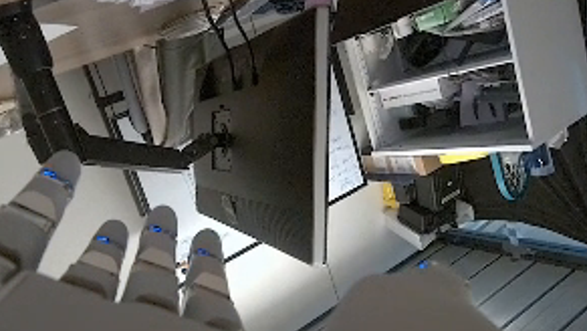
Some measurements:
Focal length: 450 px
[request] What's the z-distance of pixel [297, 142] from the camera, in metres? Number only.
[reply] 0.73
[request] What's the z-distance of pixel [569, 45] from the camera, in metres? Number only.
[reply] 1.98
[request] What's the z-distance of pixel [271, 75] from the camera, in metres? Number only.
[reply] 0.79
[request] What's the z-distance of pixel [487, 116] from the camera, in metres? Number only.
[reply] 2.18
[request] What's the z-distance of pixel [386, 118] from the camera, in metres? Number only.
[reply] 2.71
